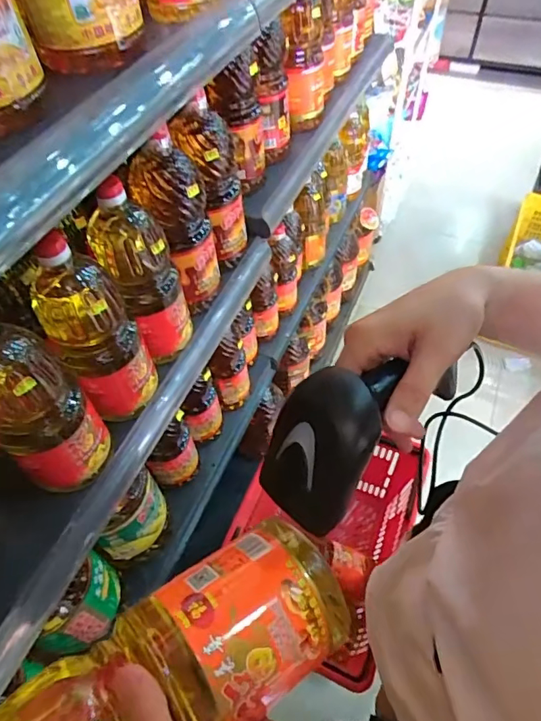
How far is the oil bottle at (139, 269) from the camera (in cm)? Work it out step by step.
Endpoints: (97, 189), (186, 345)
Real size ≈ 24.5 cm
Size in the image = √((186 - 97)² + (345 - 189)²) = 180 px
Focal length ≈ 480 px
Distance from the camera = focal length · real size / size in the image = 480 · 24.5 / 180 = 65.3 cm
